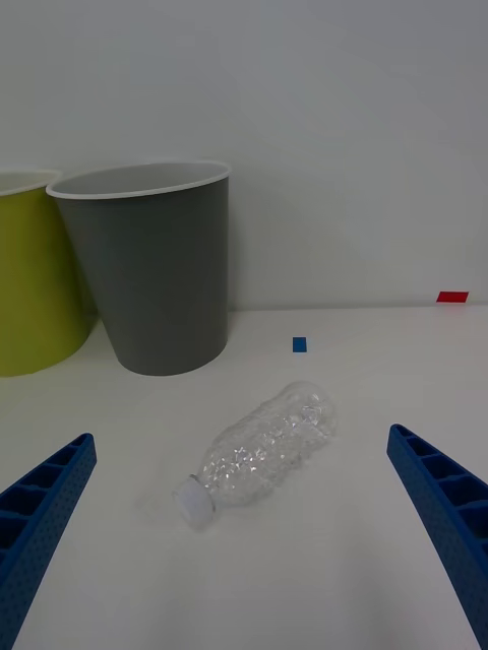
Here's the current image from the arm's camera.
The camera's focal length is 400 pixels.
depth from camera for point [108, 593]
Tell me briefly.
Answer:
The camera is separated from point [108, 593] by 11.1 in.
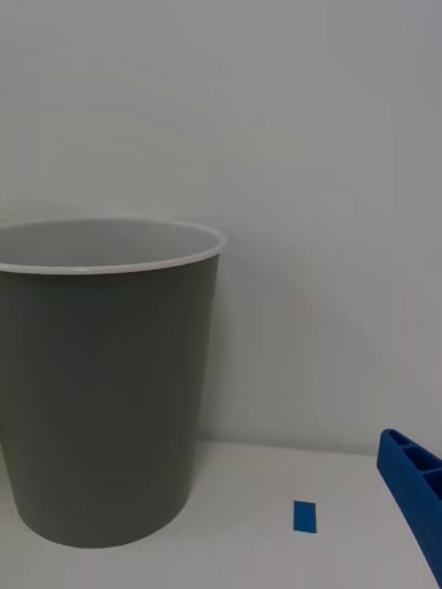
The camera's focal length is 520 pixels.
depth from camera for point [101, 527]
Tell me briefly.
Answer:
The camera is separated from point [101, 527] by 15.3 in.
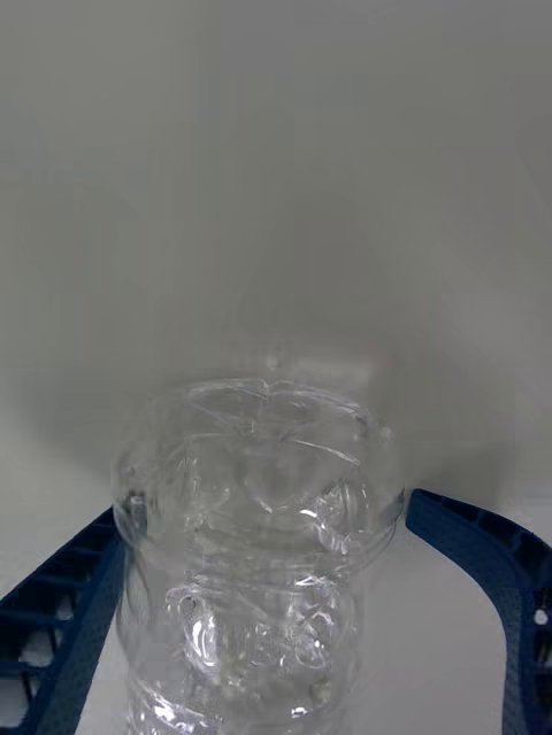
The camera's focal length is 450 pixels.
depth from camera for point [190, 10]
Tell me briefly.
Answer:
The camera is separated from point [190, 10] by 4.3 in.
